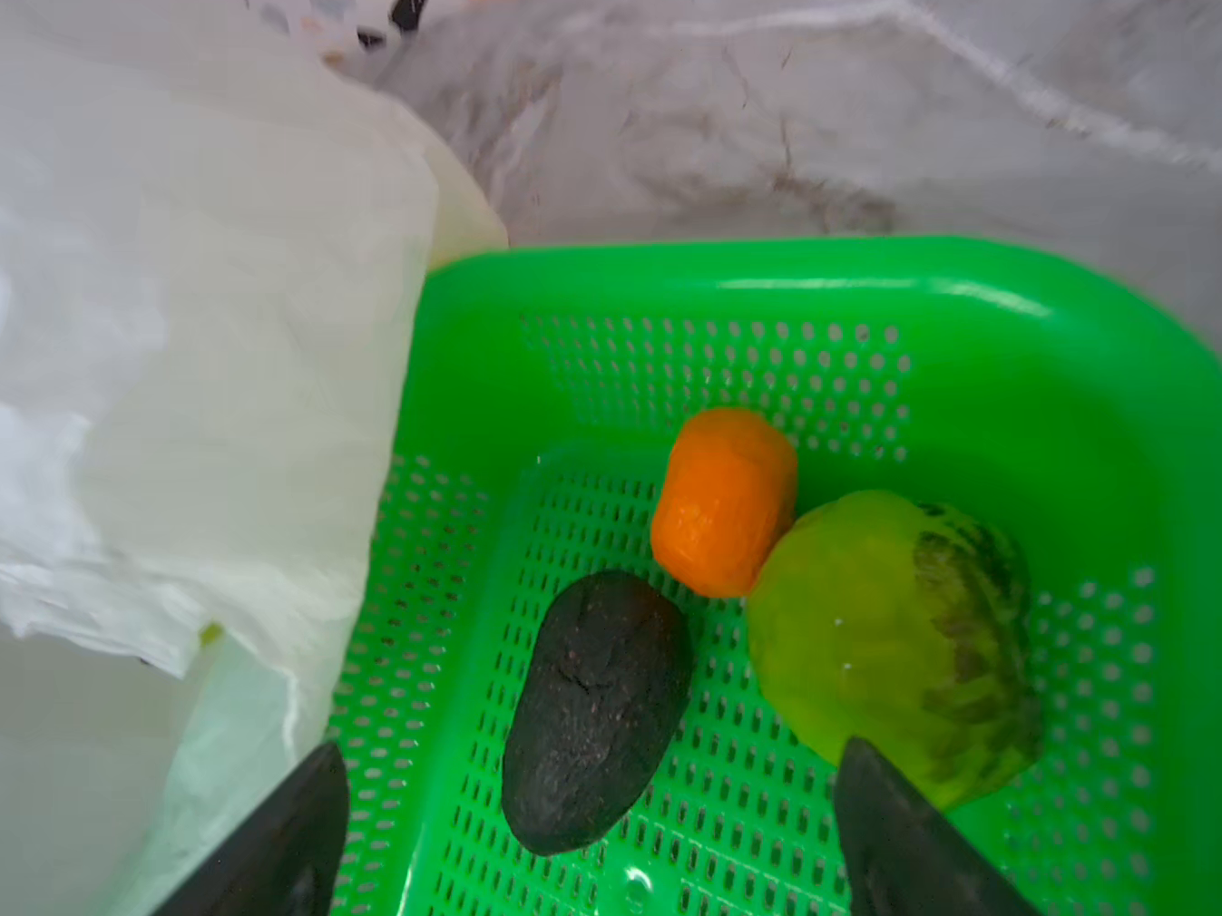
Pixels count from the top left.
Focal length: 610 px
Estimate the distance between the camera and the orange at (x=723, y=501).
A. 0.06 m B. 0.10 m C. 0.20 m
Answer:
C. 0.20 m
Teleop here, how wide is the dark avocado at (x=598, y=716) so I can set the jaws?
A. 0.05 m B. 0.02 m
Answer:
A. 0.05 m
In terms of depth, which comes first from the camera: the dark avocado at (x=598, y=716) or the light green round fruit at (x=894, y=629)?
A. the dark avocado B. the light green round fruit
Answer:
B. the light green round fruit
